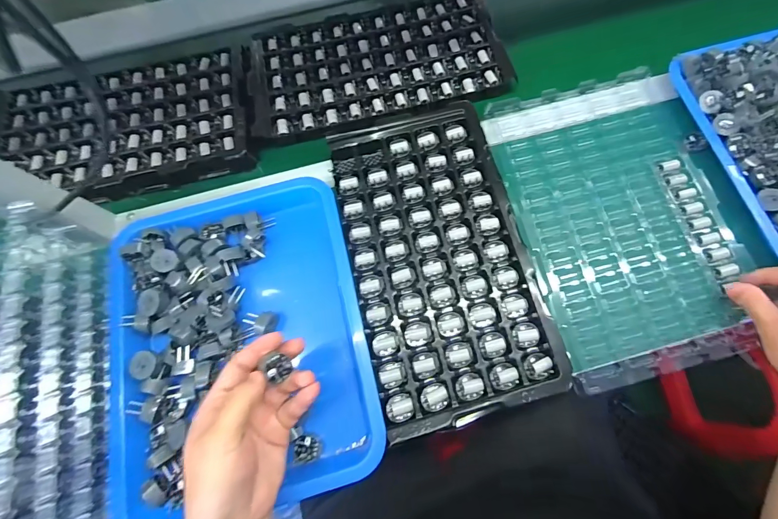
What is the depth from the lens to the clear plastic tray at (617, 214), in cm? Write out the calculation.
Edge pixels: (586, 87), (684, 368)
Physical span across the view ≈ 36.3 cm
Span in the image = sqrt((684 - 586)^2 + (368 - 87)^2) = 298 px
Focal length ≈ 370 px
Depth = focal length * physical span / span in the image = 370 * 36.3 / 298 = 45.1 cm
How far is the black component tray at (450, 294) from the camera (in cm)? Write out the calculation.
Edge pixels: (401, 121), (482, 415)
Physical span across the view ≈ 34.8 cm
Span in the image = sqrt((482 - 401)^2 + (415 - 121)^2) = 305 px
Depth = focal length * physical span / span in the image = 370 * 34.8 / 305 = 42.2 cm
